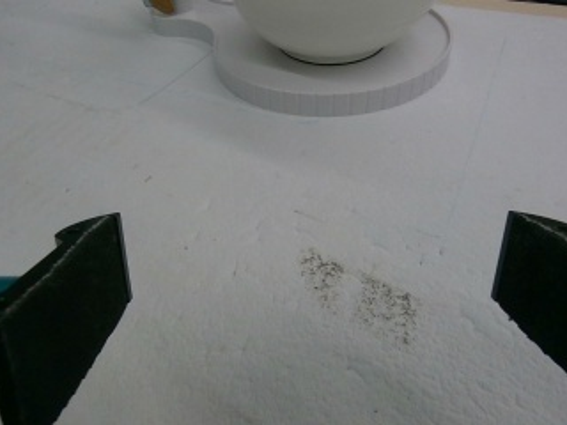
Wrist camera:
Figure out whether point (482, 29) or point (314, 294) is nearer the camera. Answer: Point (314, 294).
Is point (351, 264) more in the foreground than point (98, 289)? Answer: No.
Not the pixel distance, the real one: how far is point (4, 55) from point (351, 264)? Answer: About 355 mm.
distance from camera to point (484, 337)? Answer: About 139 mm.
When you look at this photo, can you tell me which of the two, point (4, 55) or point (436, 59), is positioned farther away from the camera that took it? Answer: Point (4, 55).
